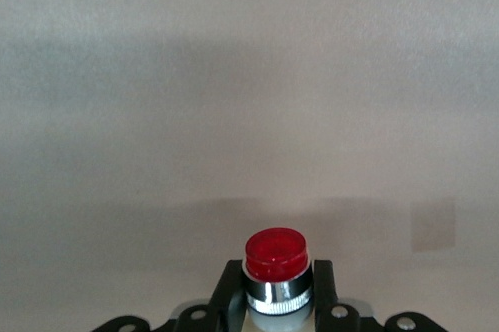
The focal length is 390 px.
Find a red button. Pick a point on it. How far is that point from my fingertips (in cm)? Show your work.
Where the fingertips would meet: at (279, 282), depth ≈ 16.4 cm
Red button: at (275, 251), depth ≈ 14.2 cm
Forward = object depth − fingertip depth = 14.2 − 16.4 = -2.2 cm
Right of the fingertips ≈ 0.0 cm
Down from the fingertips ≈ -2.0 cm
Distance = √(forward² + right² + down²) = √((-2.2)² + 0.0² + (-2.0)²) = 3.0 cm
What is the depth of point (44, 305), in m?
0.205
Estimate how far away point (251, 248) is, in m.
0.144
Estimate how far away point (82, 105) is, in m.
0.184
